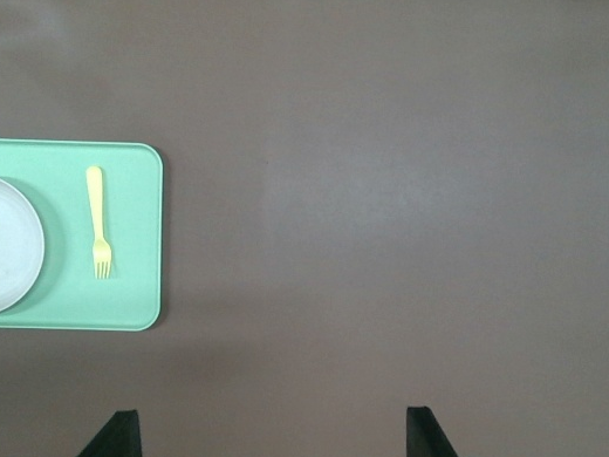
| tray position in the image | (137, 238) |
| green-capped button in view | no |
